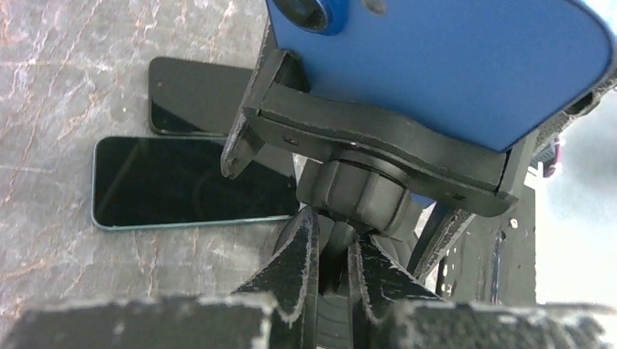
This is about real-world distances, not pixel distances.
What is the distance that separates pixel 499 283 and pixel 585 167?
10.45 inches

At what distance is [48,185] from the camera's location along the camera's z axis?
0.28 meters

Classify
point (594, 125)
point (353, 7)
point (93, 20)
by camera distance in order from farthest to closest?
1. point (594, 125)
2. point (93, 20)
3. point (353, 7)

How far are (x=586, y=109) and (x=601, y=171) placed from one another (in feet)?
1.71

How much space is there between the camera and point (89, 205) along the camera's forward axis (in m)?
0.28

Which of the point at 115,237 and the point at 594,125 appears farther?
the point at 594,125

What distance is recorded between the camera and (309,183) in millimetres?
117

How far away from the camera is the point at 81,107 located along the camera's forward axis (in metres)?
0.30

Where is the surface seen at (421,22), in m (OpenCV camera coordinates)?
(0.022, -0.029, 0.075)

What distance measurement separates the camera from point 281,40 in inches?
4.30

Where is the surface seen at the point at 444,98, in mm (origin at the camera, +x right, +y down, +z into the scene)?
(32, -18, 91)

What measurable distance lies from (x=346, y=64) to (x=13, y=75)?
0.29 m

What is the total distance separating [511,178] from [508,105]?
0.079 ft

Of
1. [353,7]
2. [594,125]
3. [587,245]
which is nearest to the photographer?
[353,7]

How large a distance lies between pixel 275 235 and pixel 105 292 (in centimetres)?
11.9

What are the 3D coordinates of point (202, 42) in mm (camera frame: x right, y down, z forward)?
(-95, -119, 367)

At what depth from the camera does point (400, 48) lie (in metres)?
0.08

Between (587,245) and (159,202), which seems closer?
(159,202)

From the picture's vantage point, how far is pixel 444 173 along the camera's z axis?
0.10 m

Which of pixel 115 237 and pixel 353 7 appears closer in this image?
pixel 353 7

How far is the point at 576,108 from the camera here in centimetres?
11.8

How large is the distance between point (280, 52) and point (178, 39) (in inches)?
11.08

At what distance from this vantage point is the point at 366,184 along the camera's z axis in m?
0.10
